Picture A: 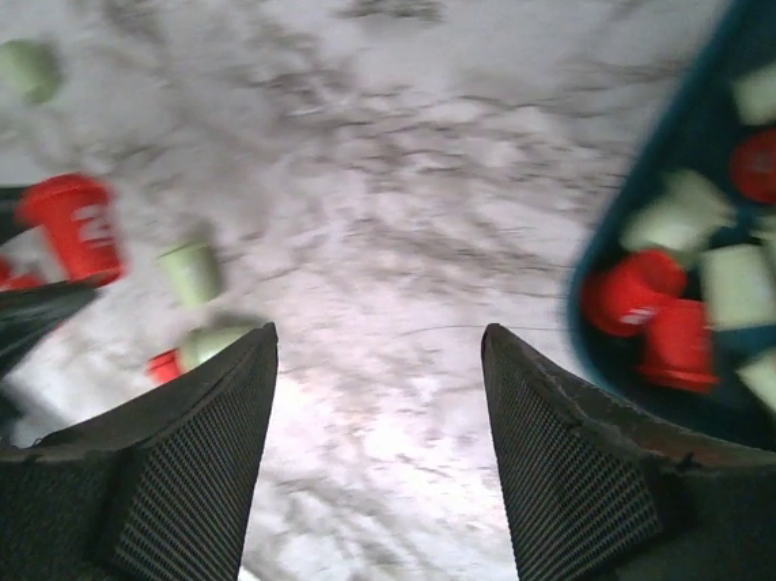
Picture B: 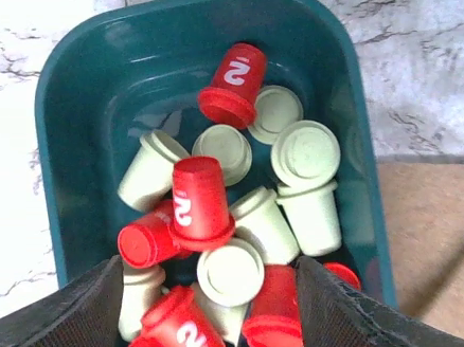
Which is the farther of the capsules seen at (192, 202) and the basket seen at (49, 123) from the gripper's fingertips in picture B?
the basket
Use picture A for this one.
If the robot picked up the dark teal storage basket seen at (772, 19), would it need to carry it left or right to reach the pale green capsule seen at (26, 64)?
left
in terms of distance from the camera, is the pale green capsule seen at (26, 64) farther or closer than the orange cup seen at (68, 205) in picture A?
farther
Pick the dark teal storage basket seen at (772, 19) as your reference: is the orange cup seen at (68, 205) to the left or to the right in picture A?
left
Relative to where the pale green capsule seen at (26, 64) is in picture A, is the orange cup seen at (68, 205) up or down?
down
